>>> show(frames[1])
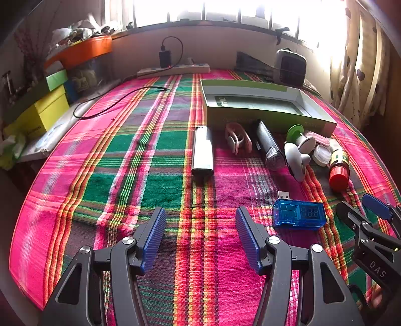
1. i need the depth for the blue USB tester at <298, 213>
108 millimeters
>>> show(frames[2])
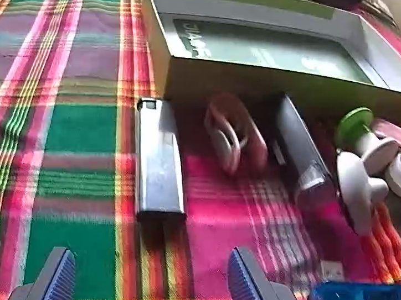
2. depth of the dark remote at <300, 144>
160 millimeters
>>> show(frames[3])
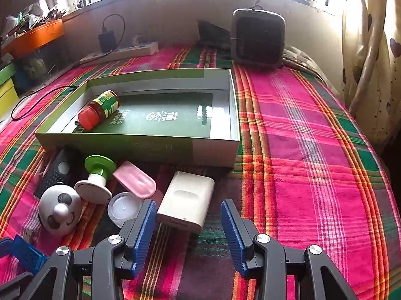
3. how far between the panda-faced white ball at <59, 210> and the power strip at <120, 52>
481 millimeters
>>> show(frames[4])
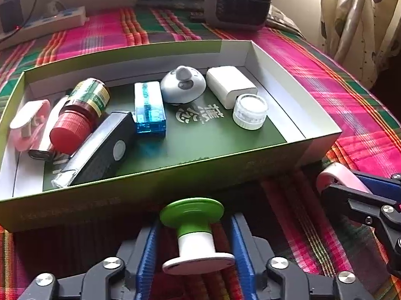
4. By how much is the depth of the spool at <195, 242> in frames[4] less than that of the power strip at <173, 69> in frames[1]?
341 millimeters
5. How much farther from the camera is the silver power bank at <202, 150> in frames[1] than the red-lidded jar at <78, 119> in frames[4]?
30 millimeters
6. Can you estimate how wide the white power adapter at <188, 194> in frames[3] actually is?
32 millimeters
